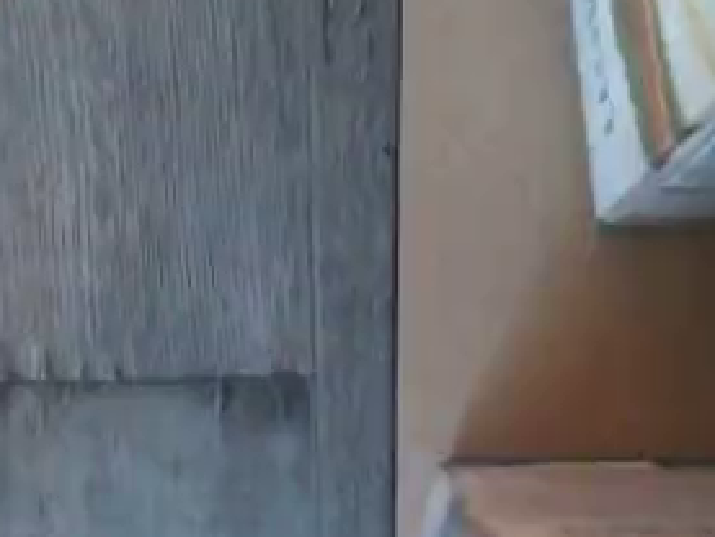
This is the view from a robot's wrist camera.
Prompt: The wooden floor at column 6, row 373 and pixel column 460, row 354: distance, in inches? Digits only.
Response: 5.3

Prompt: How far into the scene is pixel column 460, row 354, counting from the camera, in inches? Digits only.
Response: 11.5

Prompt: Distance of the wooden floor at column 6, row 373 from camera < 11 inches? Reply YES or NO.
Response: NO

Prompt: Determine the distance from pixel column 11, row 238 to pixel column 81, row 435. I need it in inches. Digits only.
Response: 2.0

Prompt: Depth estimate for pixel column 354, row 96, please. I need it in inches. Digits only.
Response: 14.9

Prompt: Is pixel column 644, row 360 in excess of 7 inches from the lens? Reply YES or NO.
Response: YES

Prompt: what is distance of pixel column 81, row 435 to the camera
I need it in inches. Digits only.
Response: 14.8

